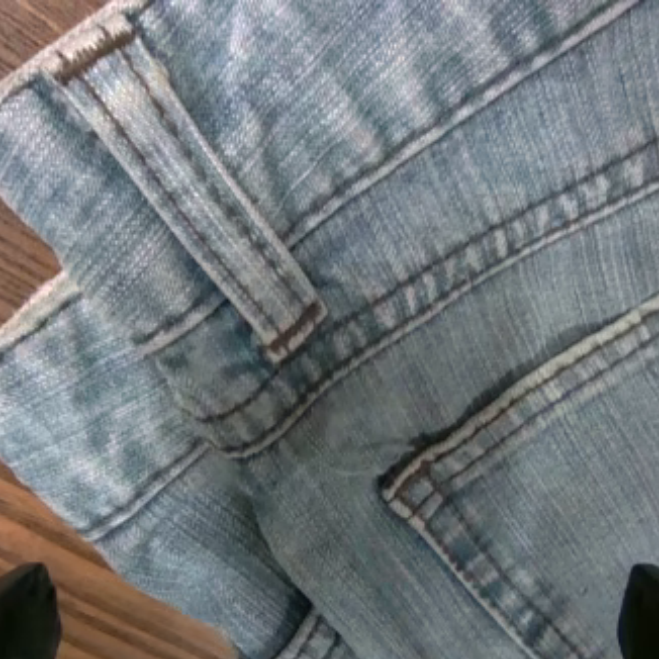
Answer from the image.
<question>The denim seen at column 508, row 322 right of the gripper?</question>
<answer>yes</answer>
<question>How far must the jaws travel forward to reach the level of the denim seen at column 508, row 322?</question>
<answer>Around 0.043m to go.</answer>
